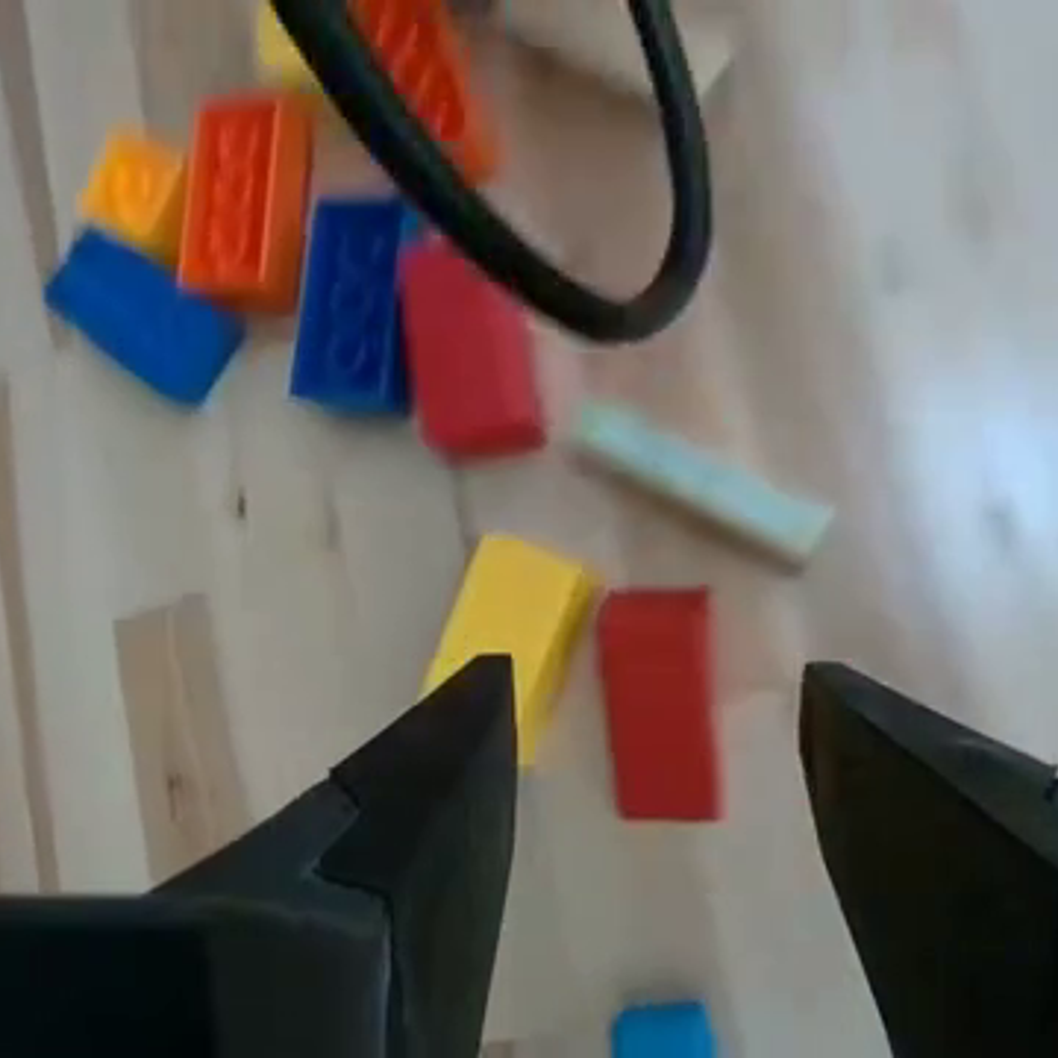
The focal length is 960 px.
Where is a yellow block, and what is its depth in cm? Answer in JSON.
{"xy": [530, 589], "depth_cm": 25.4}
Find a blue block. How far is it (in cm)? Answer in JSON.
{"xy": [168, 336], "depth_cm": 30.4}
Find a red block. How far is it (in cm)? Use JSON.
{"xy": [653, 621], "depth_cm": 25.7}
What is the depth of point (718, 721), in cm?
26.6
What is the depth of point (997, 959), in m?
0.07
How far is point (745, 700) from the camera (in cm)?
26.6
